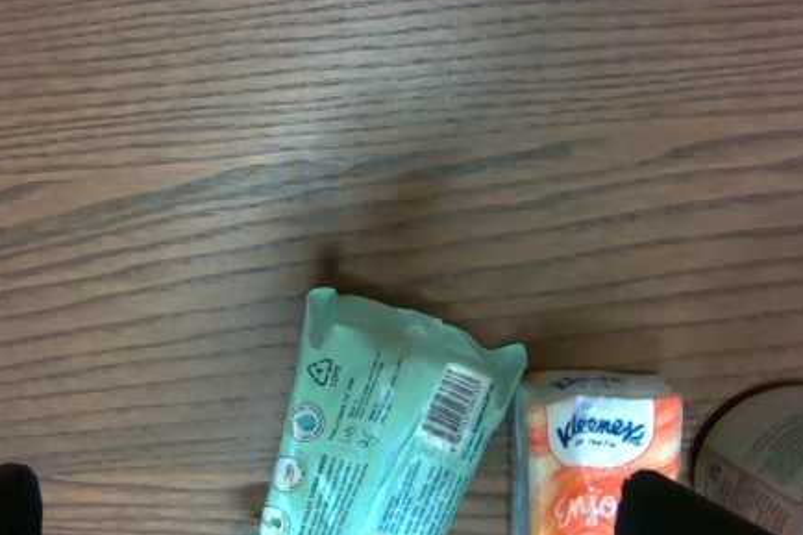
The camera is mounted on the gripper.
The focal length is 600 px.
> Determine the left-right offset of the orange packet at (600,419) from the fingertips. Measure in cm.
8.7 right
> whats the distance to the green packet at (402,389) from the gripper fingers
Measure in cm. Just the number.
11.1
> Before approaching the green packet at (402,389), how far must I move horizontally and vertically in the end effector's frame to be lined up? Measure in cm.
2.3 right, 4.8 down
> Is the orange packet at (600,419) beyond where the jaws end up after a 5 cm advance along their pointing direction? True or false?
true
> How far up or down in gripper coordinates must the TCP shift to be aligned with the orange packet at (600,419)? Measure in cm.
5.2 down
